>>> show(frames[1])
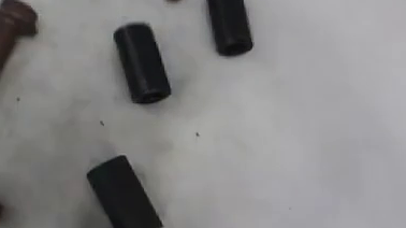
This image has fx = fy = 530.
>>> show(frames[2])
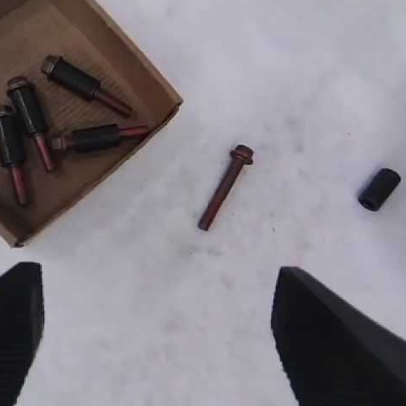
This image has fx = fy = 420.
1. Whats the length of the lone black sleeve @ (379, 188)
1.5 inches
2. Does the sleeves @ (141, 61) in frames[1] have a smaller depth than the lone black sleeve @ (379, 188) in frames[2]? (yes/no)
Yes
